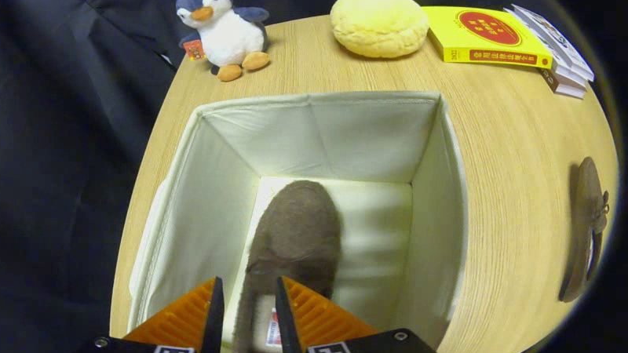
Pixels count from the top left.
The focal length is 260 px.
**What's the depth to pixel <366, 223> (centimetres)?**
27.7 centimeters

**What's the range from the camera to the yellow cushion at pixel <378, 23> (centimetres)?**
31.3 centimeters

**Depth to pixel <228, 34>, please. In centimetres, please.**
37.6 centimeters

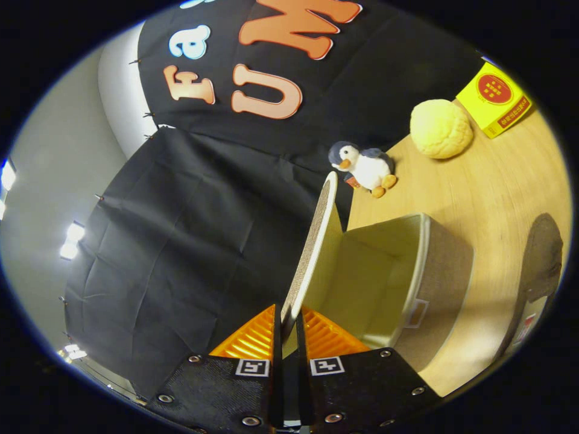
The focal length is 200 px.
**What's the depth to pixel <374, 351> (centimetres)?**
6.1 centimeters

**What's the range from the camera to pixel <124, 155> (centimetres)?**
149.9 centimeters

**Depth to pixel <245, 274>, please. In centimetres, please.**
85.8 centimeters

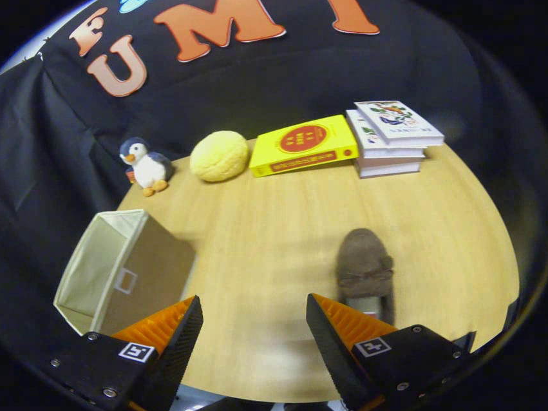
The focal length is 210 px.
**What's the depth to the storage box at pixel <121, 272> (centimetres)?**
23.2 centimeters

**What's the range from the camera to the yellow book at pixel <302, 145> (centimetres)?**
49.5 centimeters

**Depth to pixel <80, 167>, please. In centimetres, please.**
72.5 centimeters

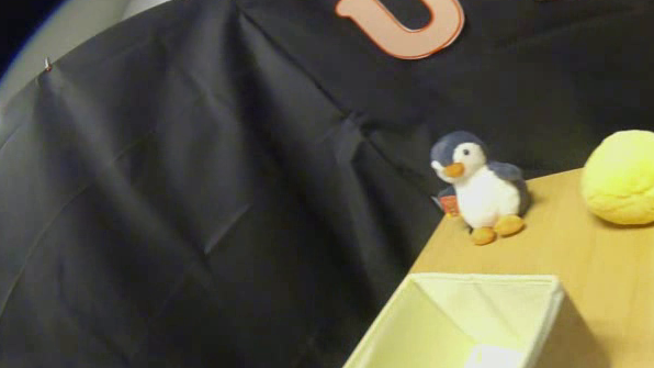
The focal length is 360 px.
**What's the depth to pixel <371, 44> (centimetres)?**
89.3 centimeters

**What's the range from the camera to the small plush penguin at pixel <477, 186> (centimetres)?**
58.9 centimeters

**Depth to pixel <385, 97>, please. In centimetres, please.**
99.1 centimeters

